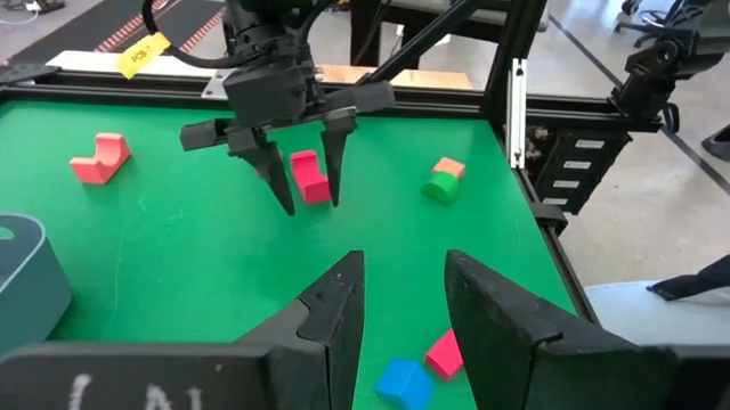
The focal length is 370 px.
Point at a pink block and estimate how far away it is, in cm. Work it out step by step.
Position in the image: (308, 177)
Edges: (301, 151), (318, 202)
Span in the image = √((318 - 301)² + (202 - 151)²) = 54 px
Actual span ≈ 6.6 cm
Depth = focal length × actual span / span in the image = 370 × 6.6 / 54 = 45.2 cm
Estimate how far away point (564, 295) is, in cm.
36.6
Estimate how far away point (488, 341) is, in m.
0.075
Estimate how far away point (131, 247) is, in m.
0.377
